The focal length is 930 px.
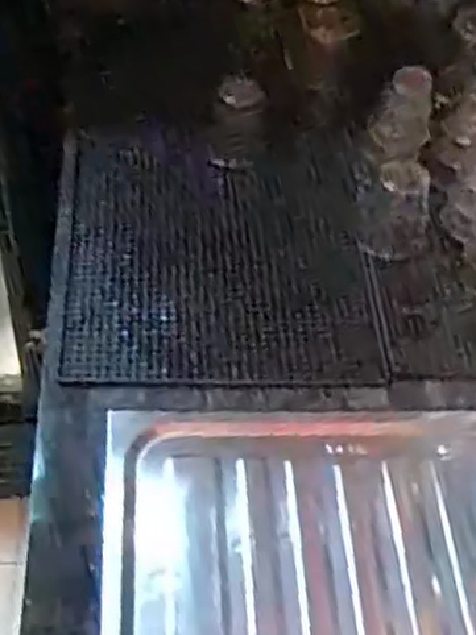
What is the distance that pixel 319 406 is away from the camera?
2.741 ft

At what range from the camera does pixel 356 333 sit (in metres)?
1.08

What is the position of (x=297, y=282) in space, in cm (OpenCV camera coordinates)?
(6.7, -4.0, 107.8)

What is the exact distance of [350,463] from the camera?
788 millimetres

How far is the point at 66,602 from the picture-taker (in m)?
0.69

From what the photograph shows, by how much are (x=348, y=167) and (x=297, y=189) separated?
0.06 metres

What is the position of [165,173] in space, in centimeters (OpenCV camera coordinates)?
(-8.1, -16.0, 103.3)

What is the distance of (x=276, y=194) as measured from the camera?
3.344 feet

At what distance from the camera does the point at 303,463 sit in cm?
77.6

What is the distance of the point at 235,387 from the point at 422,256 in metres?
0.26

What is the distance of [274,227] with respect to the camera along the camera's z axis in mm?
1044

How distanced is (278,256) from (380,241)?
123 millimetres

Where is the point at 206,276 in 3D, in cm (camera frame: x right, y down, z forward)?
(-3.8, -4.9, 109.5)

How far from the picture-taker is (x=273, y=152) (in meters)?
1.01

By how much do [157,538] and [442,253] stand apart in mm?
413

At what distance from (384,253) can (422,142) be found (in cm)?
12.8

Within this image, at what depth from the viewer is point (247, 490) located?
766 mm
